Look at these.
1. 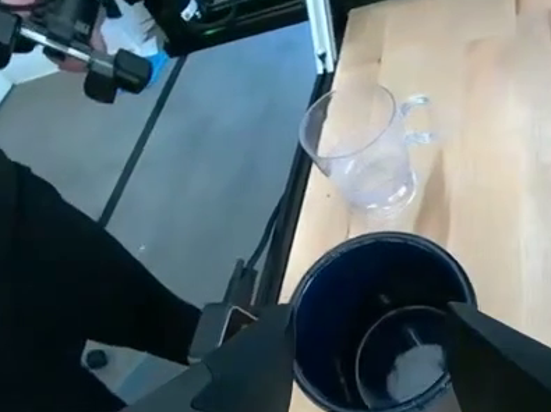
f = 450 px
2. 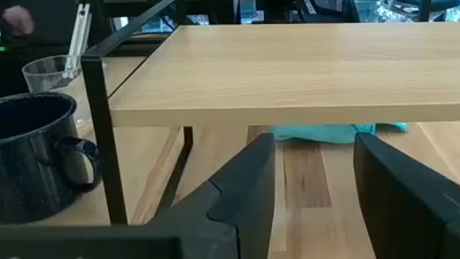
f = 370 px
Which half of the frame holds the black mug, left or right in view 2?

Left.

